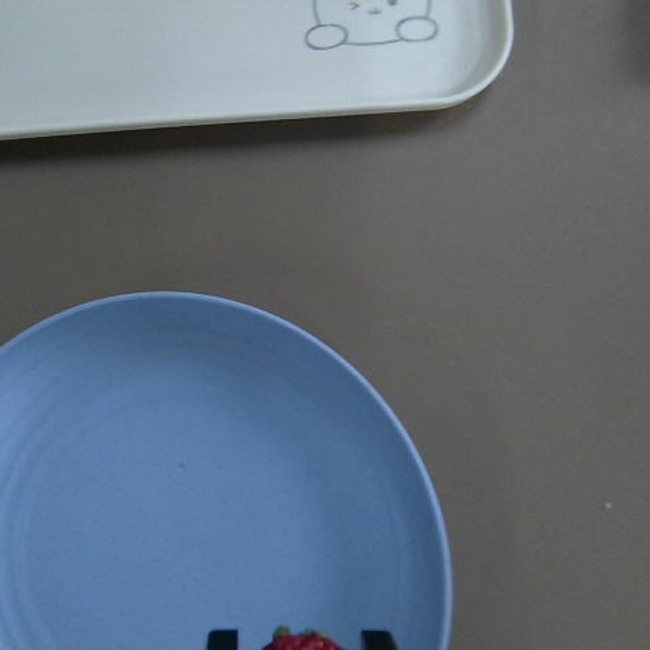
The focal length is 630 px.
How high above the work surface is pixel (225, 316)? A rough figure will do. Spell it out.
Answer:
three centimetres
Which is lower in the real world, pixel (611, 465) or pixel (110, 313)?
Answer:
pixel (611, 465)
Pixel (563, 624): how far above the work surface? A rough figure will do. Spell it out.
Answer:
zero centimetres
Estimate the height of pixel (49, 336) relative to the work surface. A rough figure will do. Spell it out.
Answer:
three centimetres
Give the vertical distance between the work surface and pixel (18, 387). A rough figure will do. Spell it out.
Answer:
two centimetres
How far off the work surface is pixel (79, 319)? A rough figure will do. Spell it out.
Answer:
three centimetres
